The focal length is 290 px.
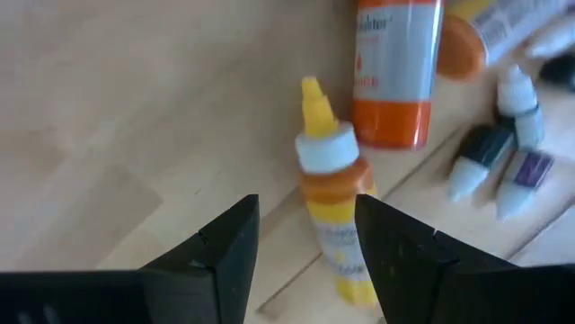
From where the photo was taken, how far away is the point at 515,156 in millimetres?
187

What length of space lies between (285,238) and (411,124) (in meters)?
0.091

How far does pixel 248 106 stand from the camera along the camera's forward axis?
14.1 centimetres

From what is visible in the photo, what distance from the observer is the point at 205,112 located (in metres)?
0.137

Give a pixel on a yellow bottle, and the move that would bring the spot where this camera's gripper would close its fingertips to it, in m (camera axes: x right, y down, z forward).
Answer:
[327,184], offset (0.008, -0.008, 0.023)

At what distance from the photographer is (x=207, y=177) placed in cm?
14.6

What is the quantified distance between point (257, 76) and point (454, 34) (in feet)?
0.311

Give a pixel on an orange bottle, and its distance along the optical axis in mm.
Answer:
(393, 76), 123 mm

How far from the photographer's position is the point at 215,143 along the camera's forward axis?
14.2 centimetres

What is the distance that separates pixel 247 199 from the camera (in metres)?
0.101

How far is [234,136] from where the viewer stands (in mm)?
143

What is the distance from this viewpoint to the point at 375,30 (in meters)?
0.119

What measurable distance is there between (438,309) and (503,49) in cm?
13.0

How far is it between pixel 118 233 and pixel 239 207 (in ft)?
0.288

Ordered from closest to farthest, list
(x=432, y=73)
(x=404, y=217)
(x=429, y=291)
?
(x=429, y=291), (x=404, y=217), (x=432, y=73)

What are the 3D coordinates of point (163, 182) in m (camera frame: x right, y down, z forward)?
(-0.060, 0.010, 0.142)

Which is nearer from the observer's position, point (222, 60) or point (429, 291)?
point (429, 291)

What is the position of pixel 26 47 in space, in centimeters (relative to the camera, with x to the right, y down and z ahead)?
(-10.2, -4.5, 11.3)

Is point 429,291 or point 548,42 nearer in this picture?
point 429,291
